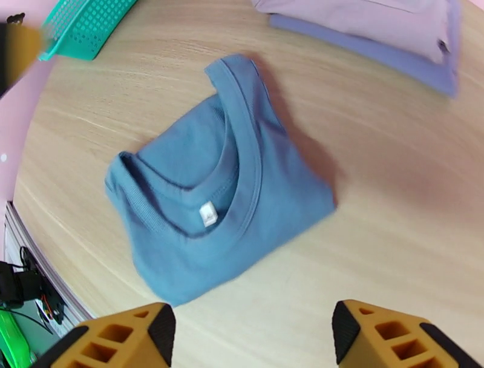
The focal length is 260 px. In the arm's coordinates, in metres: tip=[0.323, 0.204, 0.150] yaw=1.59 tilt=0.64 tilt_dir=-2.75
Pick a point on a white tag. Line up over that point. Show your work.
White tag: pixel (207, 213)
Where the gripper would land: (294, 260)
Error right in the picture ≈ -0.078 m
Error up in the picture ≈ 0.044 m
Picture right, in the arm's axes = (cos(yaw), sin(yaw)) = (cos(1.59), sin(1.59)) = (-0.019, 1.000)
Picture up, in the arm's axes = (-sin(yaw), cos(yaw)) = (-1.000, -0.019)
Move = error right × picture right + error up × picture up = -0.078 × (-0.019, 1.000) + 0.044 × (-1.000, -0.019) = (-0.043, -0.079) m
Goal = tip + move = (0.323, 0.204) + (-0.043, -0.079) = (0.280, 0.125) m
Length of the move = √((-0.043)² + (-0.079)²) = 0.090 m
Lined up to begin with (within 0.02 m)? 0.090 ≥ 0.02, so no
